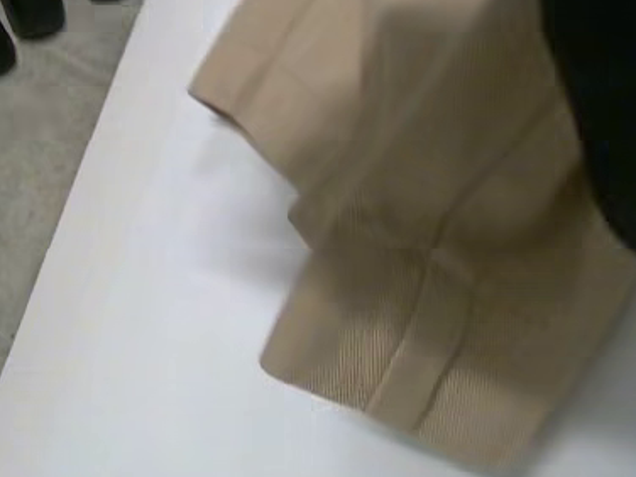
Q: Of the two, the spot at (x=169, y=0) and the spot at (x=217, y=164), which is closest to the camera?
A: The spot at (x=217, y=164)
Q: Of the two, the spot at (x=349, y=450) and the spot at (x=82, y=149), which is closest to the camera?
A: The spot at (x=349, y=450)
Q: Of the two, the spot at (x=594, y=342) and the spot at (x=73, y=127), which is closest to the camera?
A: The spot at (x=594, y=342)
